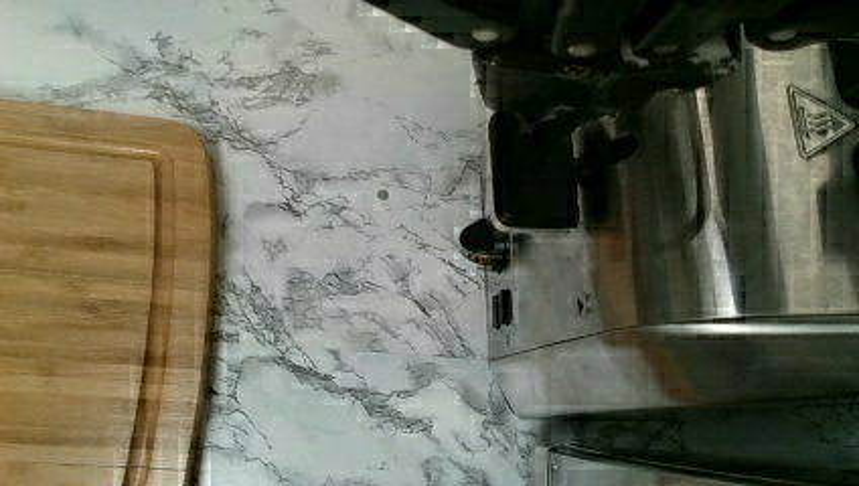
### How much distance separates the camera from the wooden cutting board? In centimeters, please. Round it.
The wooden cutting board lies at roughly 30 cm from the camera.

